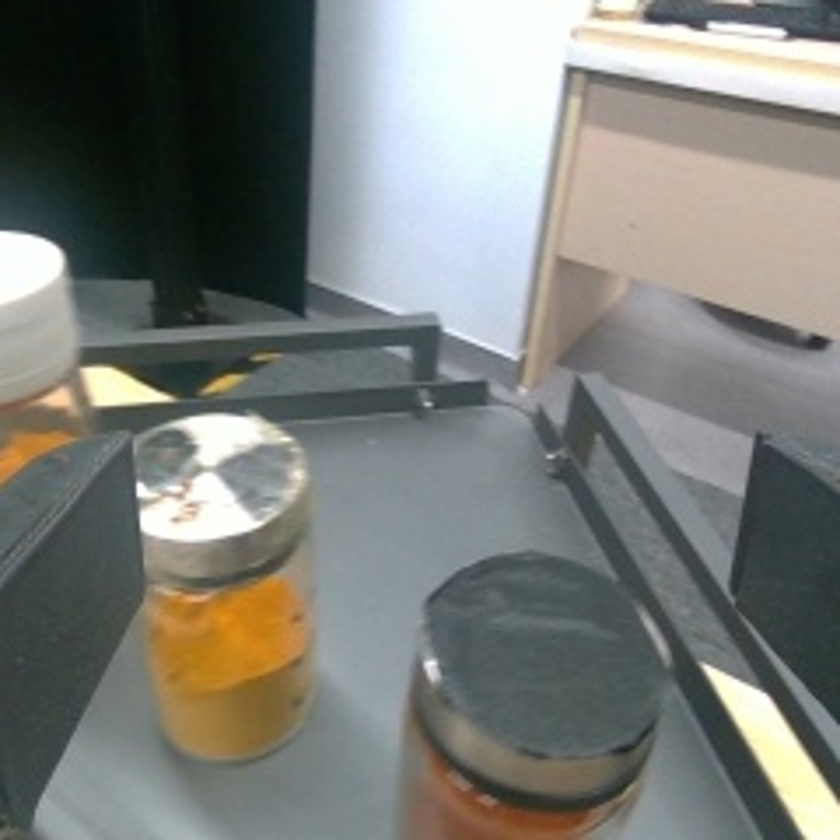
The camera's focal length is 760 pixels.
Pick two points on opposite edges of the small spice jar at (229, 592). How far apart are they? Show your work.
Real size ≈ 11.2 cm
Edges: (218, 414), (240, 756)
Size in the image = √((240 - 218)² + (756 - 414)²) = 343 px
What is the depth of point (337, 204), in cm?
208.9
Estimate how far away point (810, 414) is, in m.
1.80
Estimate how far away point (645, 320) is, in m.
2.16
